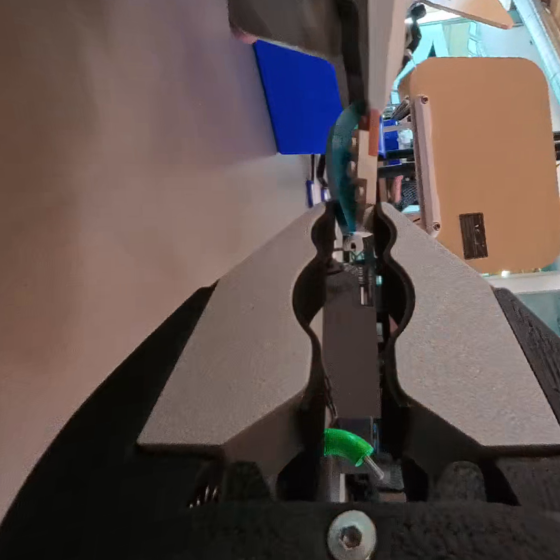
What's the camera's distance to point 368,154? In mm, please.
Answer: ~132 millimetres
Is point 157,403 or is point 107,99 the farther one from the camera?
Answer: point 107,99
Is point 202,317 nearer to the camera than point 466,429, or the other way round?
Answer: point 466,429
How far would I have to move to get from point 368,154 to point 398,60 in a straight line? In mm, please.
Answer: ~38 millimetres
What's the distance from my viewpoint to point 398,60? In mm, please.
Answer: ~136 millimetres
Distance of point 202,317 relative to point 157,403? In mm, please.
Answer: ~21 millimetres
